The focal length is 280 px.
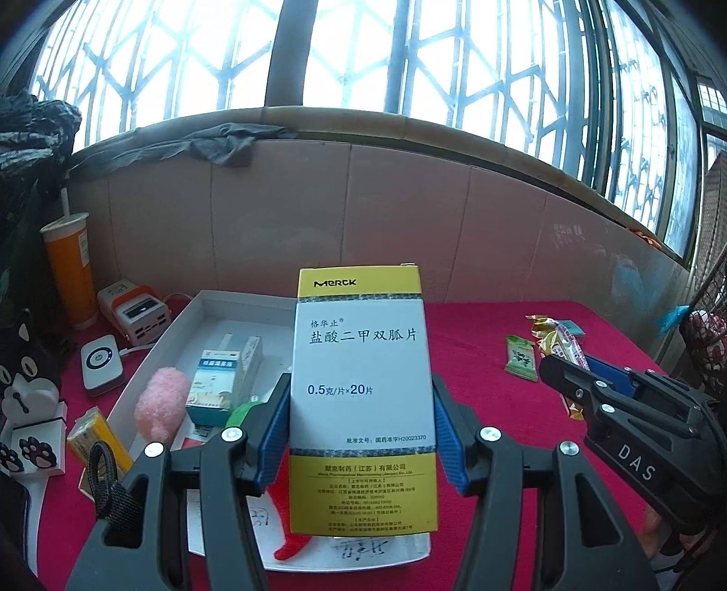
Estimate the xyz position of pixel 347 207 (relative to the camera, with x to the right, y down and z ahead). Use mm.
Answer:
(-20, -142, 389)

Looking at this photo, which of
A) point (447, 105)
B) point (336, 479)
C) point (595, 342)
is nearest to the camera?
point (336, 479)

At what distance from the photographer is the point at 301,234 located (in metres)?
0.394

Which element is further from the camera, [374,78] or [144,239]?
[374,78]

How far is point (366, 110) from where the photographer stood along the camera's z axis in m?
0.351

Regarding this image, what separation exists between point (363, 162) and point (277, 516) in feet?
1.375

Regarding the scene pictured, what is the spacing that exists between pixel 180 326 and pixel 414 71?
0.690 metres

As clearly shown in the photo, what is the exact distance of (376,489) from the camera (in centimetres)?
8.4

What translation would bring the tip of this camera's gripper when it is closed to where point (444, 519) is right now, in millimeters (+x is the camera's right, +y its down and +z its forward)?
(67, 136, 38)

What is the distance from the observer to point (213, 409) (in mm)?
175

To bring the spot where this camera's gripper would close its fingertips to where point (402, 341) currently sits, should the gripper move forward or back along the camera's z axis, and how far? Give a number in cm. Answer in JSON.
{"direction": "back", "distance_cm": 2.0}

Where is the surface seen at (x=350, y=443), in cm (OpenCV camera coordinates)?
(-0.4, 5.0, 9.2)

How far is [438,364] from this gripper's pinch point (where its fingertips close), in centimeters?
23.8

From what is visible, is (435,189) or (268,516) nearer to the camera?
(268,516)

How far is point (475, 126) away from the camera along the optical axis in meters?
0.561

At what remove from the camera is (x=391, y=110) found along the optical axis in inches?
18.21

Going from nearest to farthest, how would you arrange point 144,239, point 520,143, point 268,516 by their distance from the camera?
point 268,516, point 144,239, point 520,143

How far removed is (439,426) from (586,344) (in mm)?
517

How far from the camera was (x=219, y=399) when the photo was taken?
18.3cm

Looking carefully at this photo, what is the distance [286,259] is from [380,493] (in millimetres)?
371

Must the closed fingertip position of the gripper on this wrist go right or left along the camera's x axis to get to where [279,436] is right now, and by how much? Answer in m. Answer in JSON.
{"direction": "left", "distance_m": 0.028}

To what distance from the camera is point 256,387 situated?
26.9 cm

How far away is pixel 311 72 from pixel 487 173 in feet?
1.404

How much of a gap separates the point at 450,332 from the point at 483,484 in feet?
1.207

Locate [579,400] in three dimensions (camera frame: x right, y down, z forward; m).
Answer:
(0.115, 0.050, 0.108)

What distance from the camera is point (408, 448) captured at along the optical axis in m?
0.091

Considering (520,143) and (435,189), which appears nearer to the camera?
(435,189)
